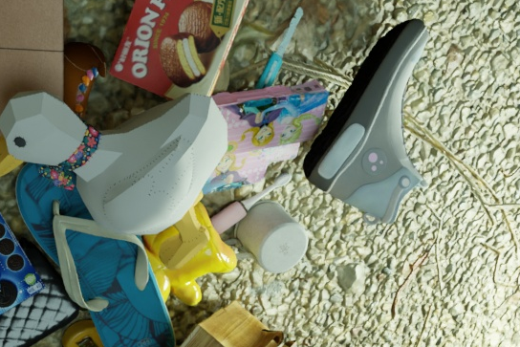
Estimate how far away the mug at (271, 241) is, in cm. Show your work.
Endpoints: (248, 210), (299, 261)
Actual size: about 10.0 cm
Size in the image = sqrt((299 - 248)^2 + (261 - 210)^2) = 72 px
Focal length: about 880 px
Distance = focal length * actual size / size in the image = 880 * 10.0 / 72 = 122.2 cm
